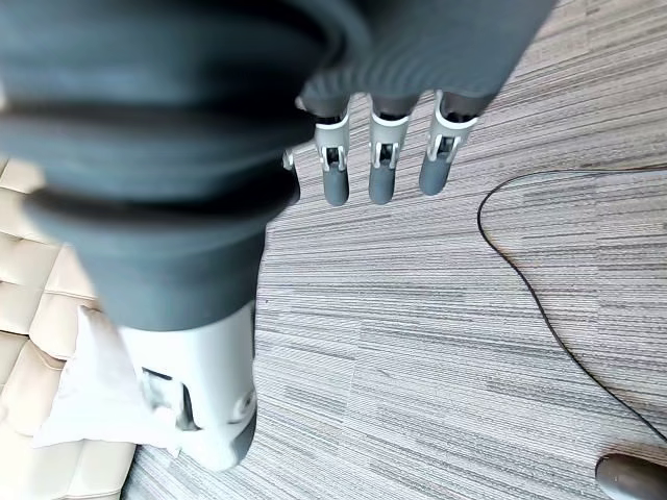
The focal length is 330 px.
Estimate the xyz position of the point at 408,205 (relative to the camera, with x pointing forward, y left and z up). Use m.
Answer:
(0.836, -0.226, 0.153)

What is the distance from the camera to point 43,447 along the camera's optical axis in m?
0.982

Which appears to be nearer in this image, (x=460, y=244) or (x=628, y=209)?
(x=628, y=209)

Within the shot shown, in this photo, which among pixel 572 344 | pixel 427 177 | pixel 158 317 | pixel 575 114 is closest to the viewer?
pixel 158 317

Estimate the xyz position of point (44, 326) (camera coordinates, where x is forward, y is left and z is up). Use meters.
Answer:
(1.160, 0.969, -0.213)

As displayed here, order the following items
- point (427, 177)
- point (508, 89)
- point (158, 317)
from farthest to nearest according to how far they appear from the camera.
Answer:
point (508, 89) > point (427, 177) > point (158, 317)

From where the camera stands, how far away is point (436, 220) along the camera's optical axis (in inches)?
30.45

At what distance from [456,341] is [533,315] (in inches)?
5.58

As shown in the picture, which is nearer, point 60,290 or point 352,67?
point 352,67

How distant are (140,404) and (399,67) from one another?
3.966ft

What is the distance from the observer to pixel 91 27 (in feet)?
0.132

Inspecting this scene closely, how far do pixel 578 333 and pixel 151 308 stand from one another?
68.0cm

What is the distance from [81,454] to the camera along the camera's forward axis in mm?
1058

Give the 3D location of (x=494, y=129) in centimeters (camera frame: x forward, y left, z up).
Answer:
(74.9, -39.8, 30.9)

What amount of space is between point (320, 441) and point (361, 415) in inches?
5.07

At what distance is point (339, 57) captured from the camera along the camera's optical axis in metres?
0.058

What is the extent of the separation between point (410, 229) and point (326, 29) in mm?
791

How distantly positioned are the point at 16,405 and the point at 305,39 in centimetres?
149.4

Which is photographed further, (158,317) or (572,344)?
(572,344)

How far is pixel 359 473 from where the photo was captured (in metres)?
0.703

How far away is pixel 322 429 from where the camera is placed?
789 mm

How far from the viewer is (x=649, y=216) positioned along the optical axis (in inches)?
21.04

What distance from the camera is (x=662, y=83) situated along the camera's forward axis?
571 millimetres
